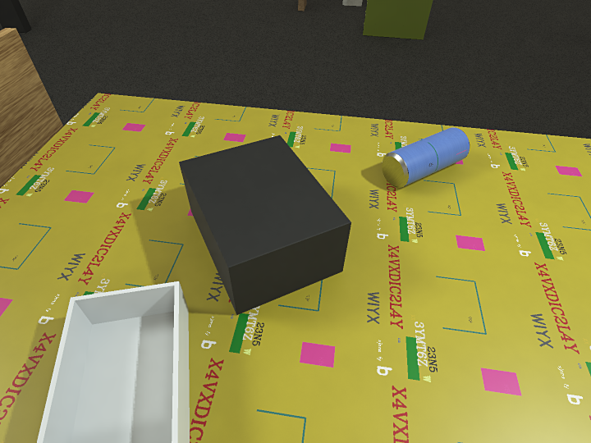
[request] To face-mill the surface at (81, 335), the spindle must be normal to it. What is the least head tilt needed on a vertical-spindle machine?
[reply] 90 deg
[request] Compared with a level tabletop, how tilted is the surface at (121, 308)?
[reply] 90 deg
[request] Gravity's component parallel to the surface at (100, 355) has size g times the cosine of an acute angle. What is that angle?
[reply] 90 deg
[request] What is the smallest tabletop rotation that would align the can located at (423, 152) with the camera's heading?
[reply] 57 deg
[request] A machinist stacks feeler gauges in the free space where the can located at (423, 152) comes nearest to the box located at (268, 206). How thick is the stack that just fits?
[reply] 14.2 cm
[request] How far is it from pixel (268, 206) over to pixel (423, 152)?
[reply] 26.1 cm
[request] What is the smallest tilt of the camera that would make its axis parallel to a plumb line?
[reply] 44 deg
